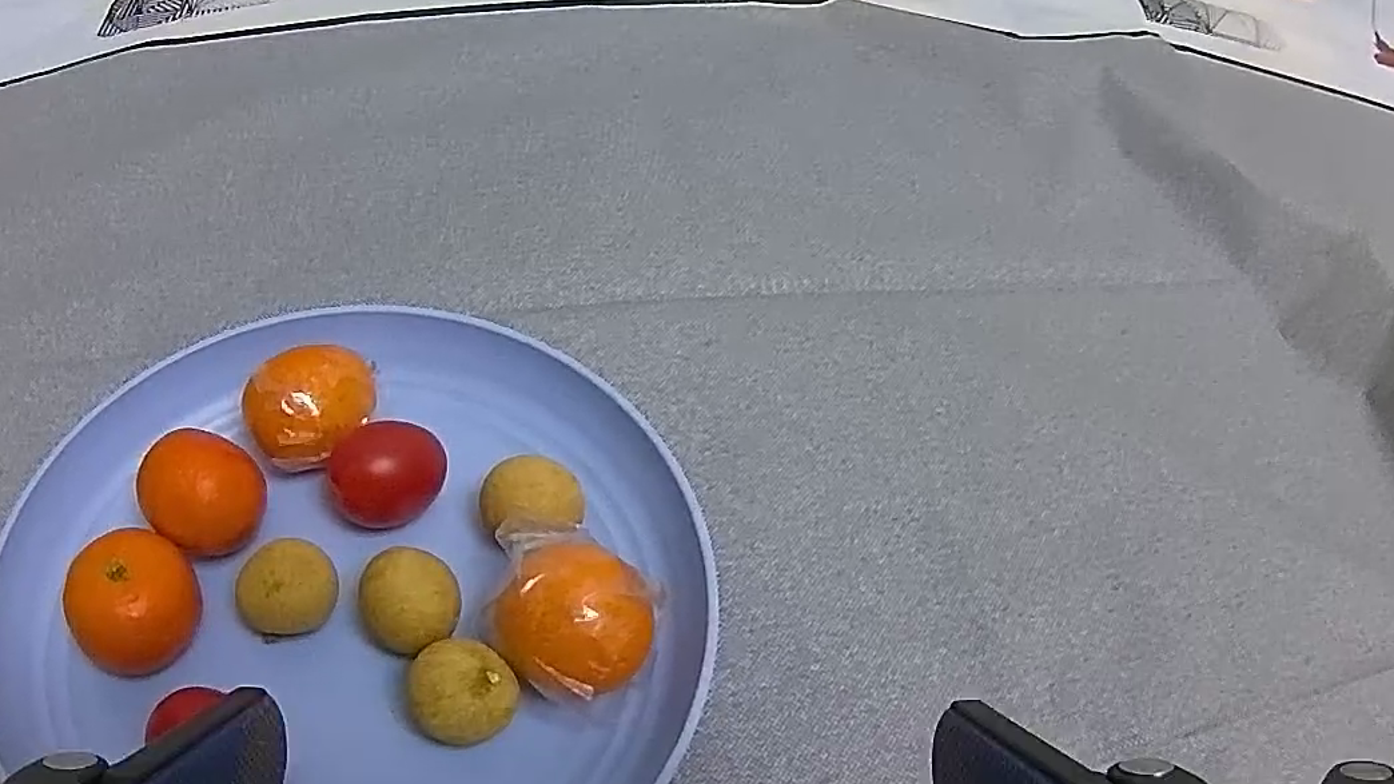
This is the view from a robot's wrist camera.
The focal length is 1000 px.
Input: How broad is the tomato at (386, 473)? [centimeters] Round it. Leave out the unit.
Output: 3
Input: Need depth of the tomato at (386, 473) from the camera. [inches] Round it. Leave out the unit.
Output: 11
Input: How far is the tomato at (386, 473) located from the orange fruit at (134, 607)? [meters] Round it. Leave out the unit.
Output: 0.08
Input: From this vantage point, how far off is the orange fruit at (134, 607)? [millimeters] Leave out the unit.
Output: 235
